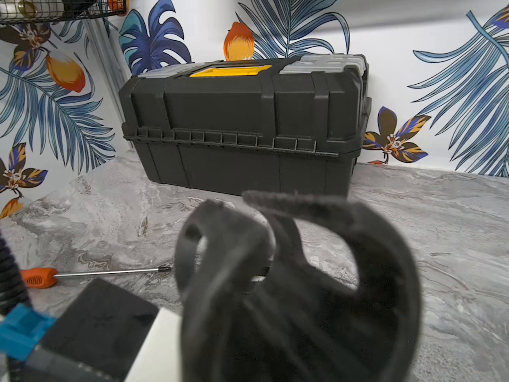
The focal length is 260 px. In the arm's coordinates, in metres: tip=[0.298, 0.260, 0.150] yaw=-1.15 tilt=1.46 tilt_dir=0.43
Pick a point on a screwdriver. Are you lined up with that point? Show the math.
Screwdriver: pixel (39, 278)
Going straight down, the gripper lands at: (262, 352)
Error right in the picture ≈ -0.298 m
Error up in the picture ≈ 0.179 m
Picture right, in the arm's axes = (cos(yaw), sin(yaw)) = (cos(-1.15), sin(-1.15)) = (0.408, -0.913)
Picture up, in the arm's axes = (-sin(yaw), cos(yaw)) = (0.913, 0.408)
Move = error right * picture right + error up * picture up = -0.298 * (0.408, -0.913) + 0.179 * (0.913, 0.408) = (0.042, 0.345) m
New position = tip + move = (0.298, 0.260) + (0.042, 0.345) = (0.340, 0.605) m
Distance to move = sqrt(0.042^2 + 0.345^2) = 0.348 m
Lined up (within 0.02 m)? 0.348 >= 0.02, so no
